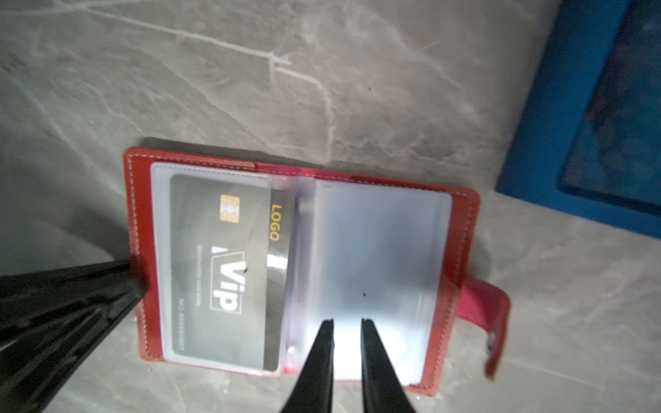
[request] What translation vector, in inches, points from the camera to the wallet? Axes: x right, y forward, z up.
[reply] (-1.4, 4.0, -0.8)
